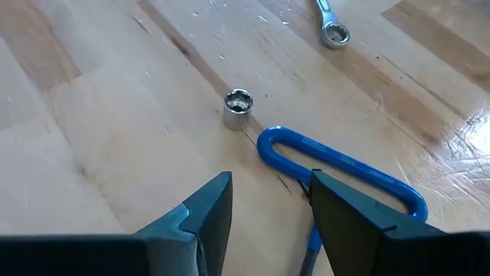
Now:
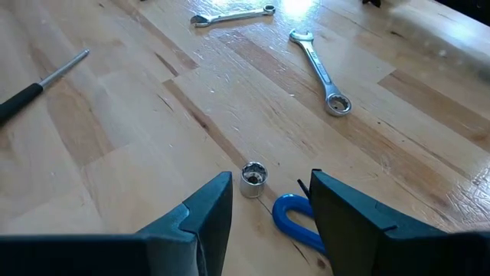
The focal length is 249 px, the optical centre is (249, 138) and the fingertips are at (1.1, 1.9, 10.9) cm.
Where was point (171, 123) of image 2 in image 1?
[147, 48]
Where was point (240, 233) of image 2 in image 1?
[224, 166]
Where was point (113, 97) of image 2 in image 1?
[77, 15]
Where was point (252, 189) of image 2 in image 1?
[236, 120]
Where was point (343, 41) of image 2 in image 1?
out of view
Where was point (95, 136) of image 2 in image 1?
[57, 58]
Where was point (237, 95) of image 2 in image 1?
[223, 20]
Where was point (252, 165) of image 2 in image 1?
[236, 92]
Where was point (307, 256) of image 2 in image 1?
[291, 188]
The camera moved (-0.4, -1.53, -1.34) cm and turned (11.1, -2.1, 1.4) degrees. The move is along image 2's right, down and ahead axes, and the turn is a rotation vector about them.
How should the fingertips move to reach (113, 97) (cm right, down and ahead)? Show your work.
Match in image 1: (77, 15)
Lens distortion: small
Corrected for the turn = (77, 15) rotated by (-11.1, 2.1, -1.4) degrees = (99, 76)
Disparity in y = 76 - 97 = -21 px
Pixels from centre = 76 - 138 = -62 px
Depth = (focal length * move down - pixels from centre * move ahead) / disparity = (249 * (-1.53) - (-62) * (-1.34)) / (-21) = (-380.97 - 83.08) / (-21) = -464.05 / (-21) = 22.1 cm
Right of the camera = (x - centre x) * depth / focal length = (113 - 249) * 22.1 / 249 = -12.1 cm
Down from the camera = (y - centre y) * depth / focal length = (97 - 138) * 22.1 / 249 = -3.6 cm
From the fingertips = (right, down, depth) - fingertips = (-12.1, -3.6, 22.1) - (1.1, 1.9, 10.9) = (-13.2, -5.5, 11.2) cm
Between the fingers? no
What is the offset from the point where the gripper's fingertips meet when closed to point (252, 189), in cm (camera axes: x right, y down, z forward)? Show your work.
Match in image 1: (236, 120)
Lens distortion: small
Corrected for the turn = (236, 120) rotated by (-11.1, 2.1, -1.4) degrees = (245, 169)
Disparity in y = 169 - 189 = -20 px
Pixels from centre = 169 - 138 = 31 px
Depth = (focal length * move down - pixels from centre * move ahead) / disparity = (249 * (-1.53) - 31 * (-1.34)) / (-20) = (-380.97 - (-41.54)) / (-20) = -339.43 / (-20) = 17.0 cm
Right of the camera = (x - centre x) * depth / focal length = (252 - 249) * 17.0 / 249 = 0.2 cm
Down from the camera = (y - centre y) * depth / focal length = (189 - 138) * 17.0 / 249 = 3.5 cm
From the fingertips = (right, down, depth) - fingertips = (0.2, 3.5, 17.0) - (1.1, 1.9, 10.9) = (-0.9, 1.6, 6.1) cm
Between the fingers? no
